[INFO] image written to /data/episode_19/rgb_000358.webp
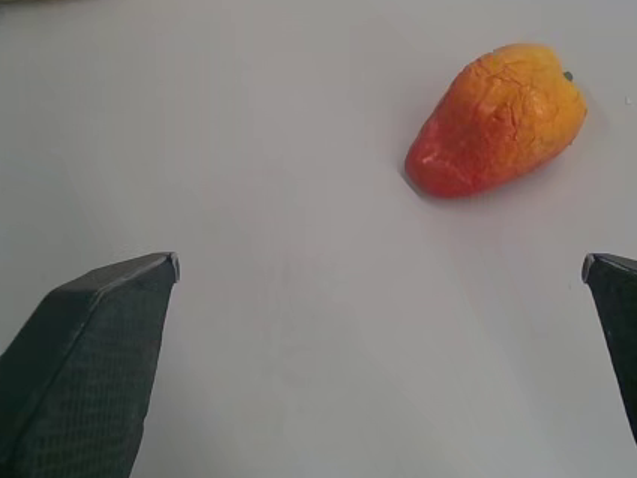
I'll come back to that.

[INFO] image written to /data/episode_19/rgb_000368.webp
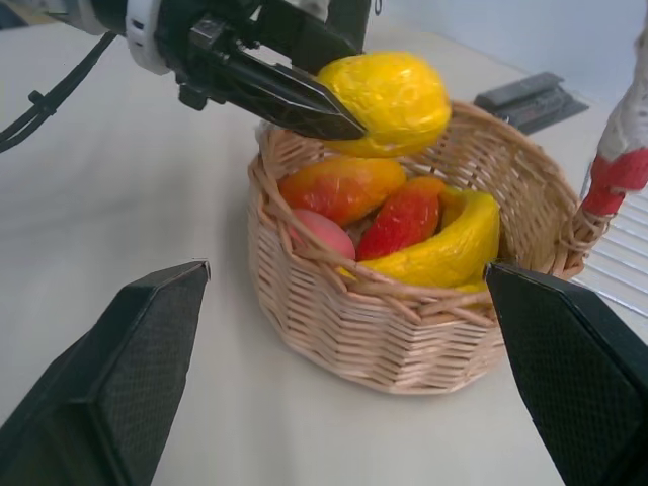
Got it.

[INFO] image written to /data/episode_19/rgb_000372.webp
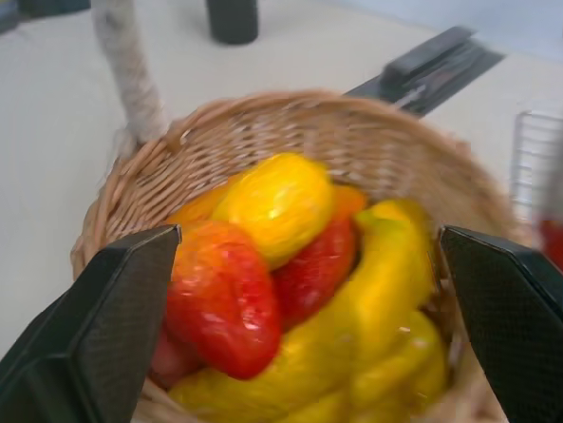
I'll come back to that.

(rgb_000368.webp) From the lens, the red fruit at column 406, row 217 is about 27 cm away.
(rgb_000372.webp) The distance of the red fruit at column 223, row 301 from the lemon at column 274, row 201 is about 6 cm.
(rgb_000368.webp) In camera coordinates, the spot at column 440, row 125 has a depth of 20 cm.
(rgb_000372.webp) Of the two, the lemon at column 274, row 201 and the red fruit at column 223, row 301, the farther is the lemon.
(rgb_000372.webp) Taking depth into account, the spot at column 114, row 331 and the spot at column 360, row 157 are 21 cm apart.
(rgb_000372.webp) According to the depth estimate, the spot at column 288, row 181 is 19 cm from the camera.
